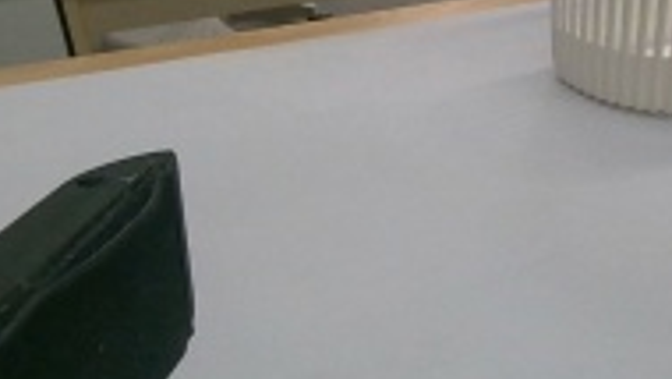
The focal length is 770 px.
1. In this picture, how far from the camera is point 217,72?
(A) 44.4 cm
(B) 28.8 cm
(A)
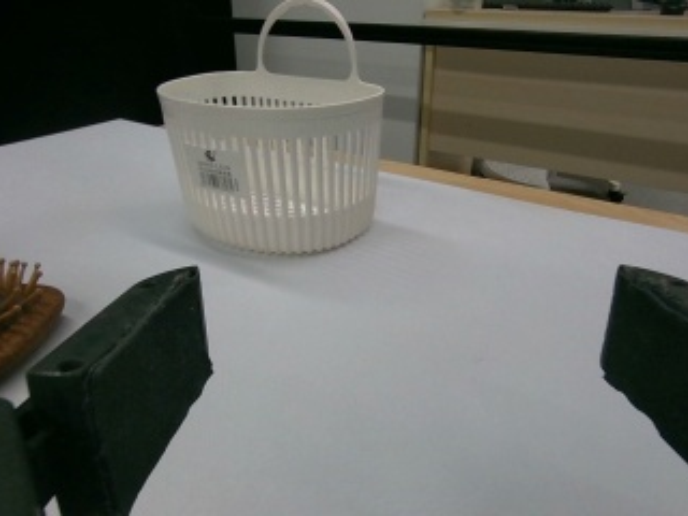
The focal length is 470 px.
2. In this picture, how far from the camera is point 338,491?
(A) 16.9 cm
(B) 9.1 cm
(A)
